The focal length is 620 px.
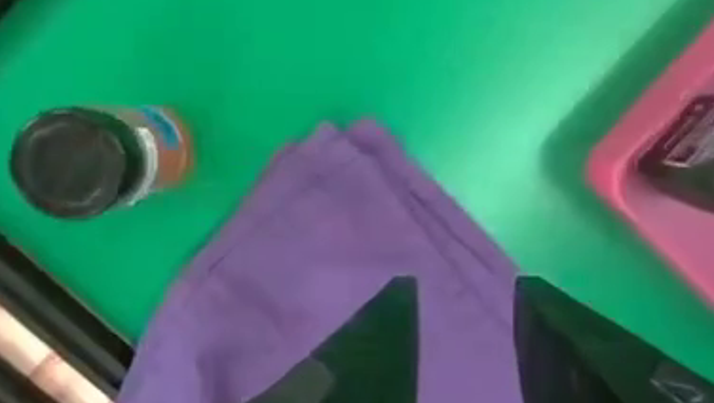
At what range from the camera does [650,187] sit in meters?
0.347

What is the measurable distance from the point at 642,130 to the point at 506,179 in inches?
3.39

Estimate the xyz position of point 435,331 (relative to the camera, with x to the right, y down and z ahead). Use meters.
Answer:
(0.046, 0.075, 0.352)

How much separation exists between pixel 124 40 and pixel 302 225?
5.46 inches

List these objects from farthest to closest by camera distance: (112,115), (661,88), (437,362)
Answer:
1. (437,362)
2. (661,88)
3. (112,115)

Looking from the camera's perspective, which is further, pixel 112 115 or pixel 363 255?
pixel 363 255

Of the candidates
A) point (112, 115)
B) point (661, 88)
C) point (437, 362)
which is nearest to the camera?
point (112, 115)

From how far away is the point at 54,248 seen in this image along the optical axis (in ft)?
1.184

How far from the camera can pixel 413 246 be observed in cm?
34.7

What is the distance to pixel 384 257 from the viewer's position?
346 mm

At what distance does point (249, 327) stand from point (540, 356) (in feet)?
0.882

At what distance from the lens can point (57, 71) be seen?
0.346 meters

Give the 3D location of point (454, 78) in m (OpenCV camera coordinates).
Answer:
(0.056, -0.070, 0.346)

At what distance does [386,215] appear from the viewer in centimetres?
34.2

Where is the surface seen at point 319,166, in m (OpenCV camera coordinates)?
(-0.019, -0.019, 0.338)

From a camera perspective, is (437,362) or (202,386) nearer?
(202,386)

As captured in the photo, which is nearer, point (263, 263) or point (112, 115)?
point (112, 115)

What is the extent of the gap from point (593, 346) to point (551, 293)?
0.021 metres

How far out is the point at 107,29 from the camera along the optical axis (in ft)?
1.124

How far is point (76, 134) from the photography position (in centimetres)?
24.9

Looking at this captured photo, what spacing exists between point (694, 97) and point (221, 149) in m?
0.271

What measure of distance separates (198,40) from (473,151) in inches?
6.49

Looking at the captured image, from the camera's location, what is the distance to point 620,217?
1.172 ft
